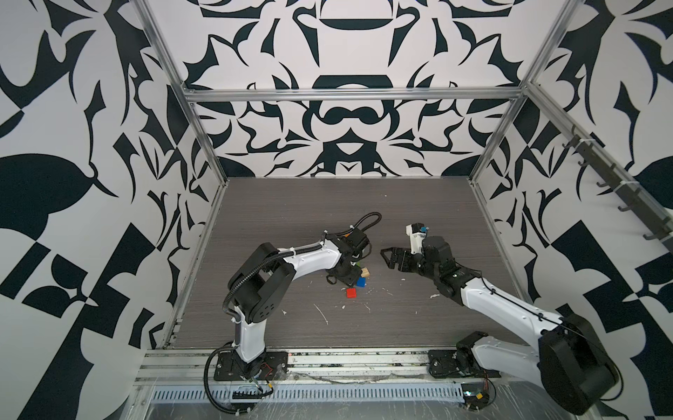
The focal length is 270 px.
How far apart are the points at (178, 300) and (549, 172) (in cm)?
130.5
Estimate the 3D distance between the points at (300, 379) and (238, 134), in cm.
91.1
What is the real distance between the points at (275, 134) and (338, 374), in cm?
88.7
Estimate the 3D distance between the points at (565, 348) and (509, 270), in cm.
63.5
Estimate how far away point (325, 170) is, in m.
1.254
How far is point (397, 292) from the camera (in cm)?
89.8
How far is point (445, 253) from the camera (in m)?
0.656
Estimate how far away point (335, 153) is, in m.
1.177
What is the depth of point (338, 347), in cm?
79.9
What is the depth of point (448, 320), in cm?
83.9
